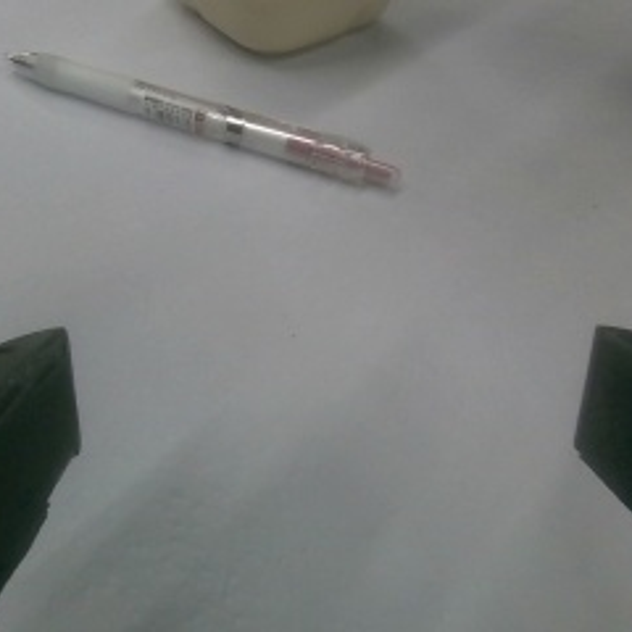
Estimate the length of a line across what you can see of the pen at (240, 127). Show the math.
Physical span ≈ 14.7 cm
Edge pixels: (9, 56), (398, 177)
Span in pixels = √((398 − 9)² + (177 − 56)²) = 407 px
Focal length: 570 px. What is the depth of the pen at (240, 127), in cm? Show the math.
Depth = focal length × physical span / span in pixels = 570 × 14.7 / 407 = 20.6 cm
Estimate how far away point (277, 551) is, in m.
0.121
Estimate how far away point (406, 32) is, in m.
0.254
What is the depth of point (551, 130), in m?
0.218
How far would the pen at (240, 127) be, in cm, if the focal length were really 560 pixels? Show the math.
Depth = focal length × physical span / span in pixels = 560 × 14.7 / 407 = 20.2 cm
